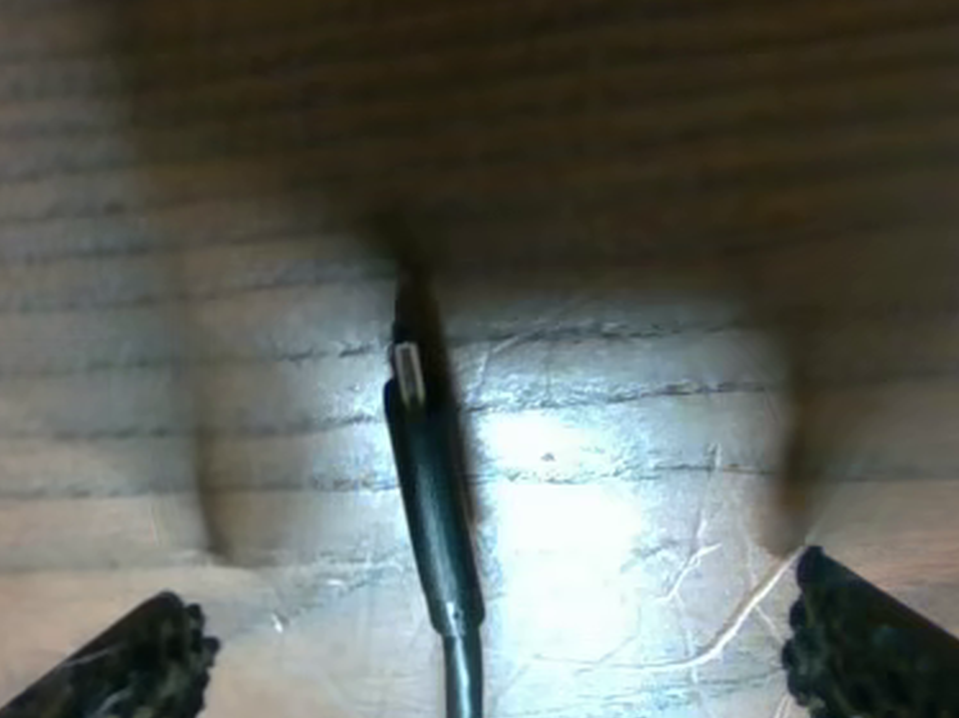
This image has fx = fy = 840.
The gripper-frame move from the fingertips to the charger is 0.004 metres to the left, 0.015 metres up and 0.008 metres forward.
